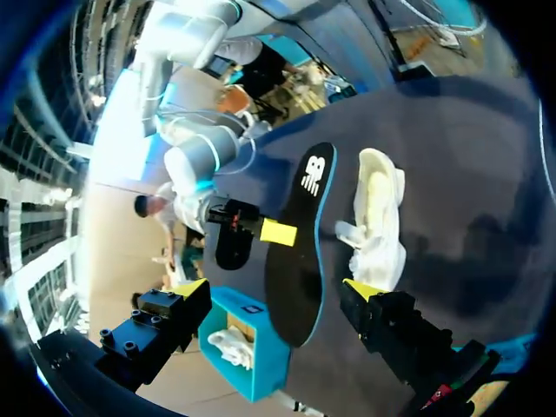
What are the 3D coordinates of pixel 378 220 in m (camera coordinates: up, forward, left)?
(-0.015, 0.329, -0.204)

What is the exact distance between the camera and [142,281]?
5.759ft

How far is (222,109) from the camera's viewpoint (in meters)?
1.58

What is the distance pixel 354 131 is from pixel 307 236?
1.253ft

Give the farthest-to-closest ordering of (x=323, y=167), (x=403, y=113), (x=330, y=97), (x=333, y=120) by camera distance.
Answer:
(x=330, y=97) → (x=333, y=120) → (x=403, y=113) → (x=323, y=167)

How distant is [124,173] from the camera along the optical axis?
1340mm

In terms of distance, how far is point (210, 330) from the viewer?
2.049ft

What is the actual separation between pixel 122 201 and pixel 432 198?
237.1 cm

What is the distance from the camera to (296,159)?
1.858 ft

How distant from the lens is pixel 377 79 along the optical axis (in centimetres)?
57.1

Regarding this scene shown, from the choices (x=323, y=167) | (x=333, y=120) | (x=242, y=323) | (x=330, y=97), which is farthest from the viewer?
(x=330, y=97)

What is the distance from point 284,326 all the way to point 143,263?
7.616ft

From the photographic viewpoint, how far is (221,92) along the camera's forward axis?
1.62 m

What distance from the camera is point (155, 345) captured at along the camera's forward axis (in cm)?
4.2

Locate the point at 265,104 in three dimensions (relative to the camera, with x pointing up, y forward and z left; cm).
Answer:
(132.6, 197.7, 13.8)

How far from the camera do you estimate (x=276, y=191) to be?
606mm

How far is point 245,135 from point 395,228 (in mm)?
1504

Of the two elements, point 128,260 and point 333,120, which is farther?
point 128,260

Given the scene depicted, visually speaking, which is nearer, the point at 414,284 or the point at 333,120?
the point at 414,284

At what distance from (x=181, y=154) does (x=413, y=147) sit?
19.54 inches

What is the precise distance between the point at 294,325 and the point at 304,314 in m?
0.02

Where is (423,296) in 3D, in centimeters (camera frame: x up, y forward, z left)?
(-16.6, 24.7, -29.0)
